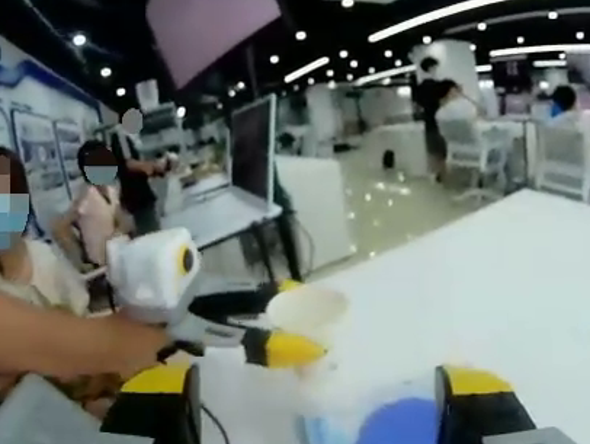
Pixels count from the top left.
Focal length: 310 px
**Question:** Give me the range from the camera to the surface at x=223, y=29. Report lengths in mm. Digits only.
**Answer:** 566

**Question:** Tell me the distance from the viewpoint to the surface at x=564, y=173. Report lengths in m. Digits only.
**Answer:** 1.601

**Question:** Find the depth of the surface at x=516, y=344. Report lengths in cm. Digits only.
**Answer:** 32.4

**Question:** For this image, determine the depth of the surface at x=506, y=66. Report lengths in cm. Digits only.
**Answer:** 240.5

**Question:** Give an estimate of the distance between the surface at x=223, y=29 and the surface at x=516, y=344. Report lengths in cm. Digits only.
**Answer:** 78.9

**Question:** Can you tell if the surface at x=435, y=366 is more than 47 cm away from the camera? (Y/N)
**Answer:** N

